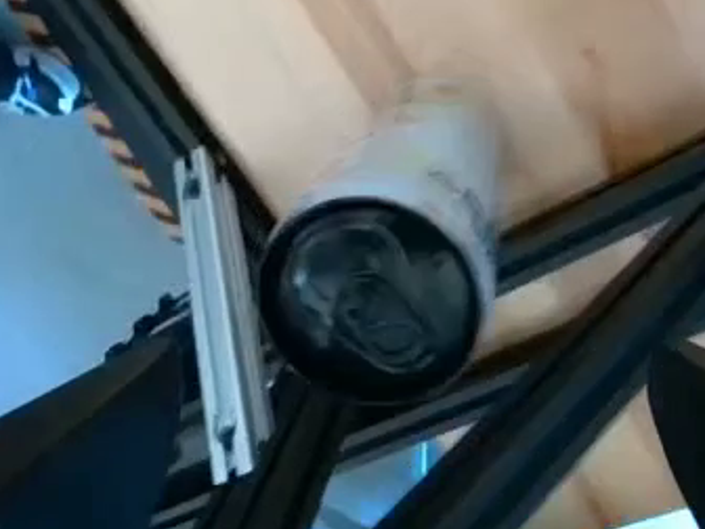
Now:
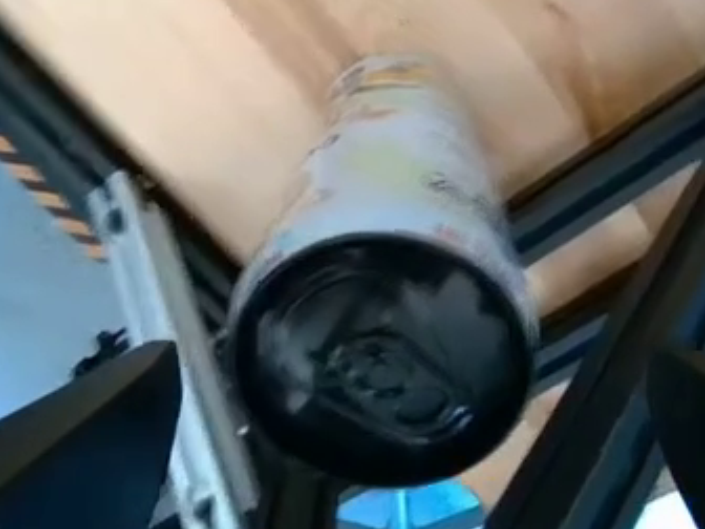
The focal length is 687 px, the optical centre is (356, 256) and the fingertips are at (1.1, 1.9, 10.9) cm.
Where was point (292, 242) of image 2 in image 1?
[316, 198]
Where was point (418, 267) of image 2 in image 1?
[406, 230]
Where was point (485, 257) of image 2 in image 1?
[455, 230]
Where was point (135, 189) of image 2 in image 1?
[212, 164]
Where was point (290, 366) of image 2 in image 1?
[302, 291]
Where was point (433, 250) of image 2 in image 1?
[417, 218]
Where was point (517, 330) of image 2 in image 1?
[473, 291]
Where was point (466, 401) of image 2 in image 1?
[430, 344]
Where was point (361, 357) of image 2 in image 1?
[356, 294]
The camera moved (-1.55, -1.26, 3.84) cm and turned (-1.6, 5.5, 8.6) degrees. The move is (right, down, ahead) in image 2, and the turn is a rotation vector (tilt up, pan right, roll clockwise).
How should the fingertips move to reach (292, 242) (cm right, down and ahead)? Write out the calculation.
In image 1: (316, 198)
Lens distortion: small
With the camera's turn undone = (316, 198) rotated by (1.6, -5.5, -8.6) degrees = (239, 190)
Parallax in x = 239 - 292 = -53 px
Pixels from centre = 239 - 356 = -117 px
Depth = (focal length * move right - pixels from centre * move ahead) / parallax = (687 * (-1.55) - (-117) * 3.84) / (-53) = (-1064.85 - (-449.28)) / (-53) = -615.57 / (-53) = 11.6 cm
Right of the camera = (x - centre x) * depth / focal length = (292 - 356) * 11.6 / 687 = -1.1 cm
Down from the camera = (y - centre y) * depth / focal length = (242 - 256) * 11.6 / 687 = -0.2 cm
From the fingertips = (right, down, depth) - fingertips = (-1.1, -0.2, 11.6) - (1.1, 1.9, 10.9) = (-2.2, -2.1, 0.7) cm
Between the fingers? maybe
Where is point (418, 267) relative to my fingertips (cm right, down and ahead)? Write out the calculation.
In image 1: (406, 230)
Lens distortion: small
With the camera's turn undone = (406, 230) rotated by (1.6, -5.5, -8.6) degrees = (334, 209)
Parallax in x = 334 - 418 = -84 px
Pixels from centre = 334 - 356 = -22 px
Depth = (focal length * move right - pixels from centre * move ahead) / parallax = (687 * (-1.55) - (-22) * 3.84) / (-84) = (-1064.85 - (-84.48)) / (-84) = -980.37 / (-84) = 11.7 cm
Right of the camera = (x - centre x) * depth / focal length = (418 - 356) * 11.7 / 687 = 1.1 cm
Down from the camera = (y - centre y) * depth / focal length = (267 - 256) * 11.7 / 687 = 0.2 cm
From the fingertips = (right, down, depth) - fingertips = (1.1, 0.2, 11.7) - (1.1, 1.9, 10.9) = (0.0, -1.7, 0.8) cm
Between the fingers? maybe
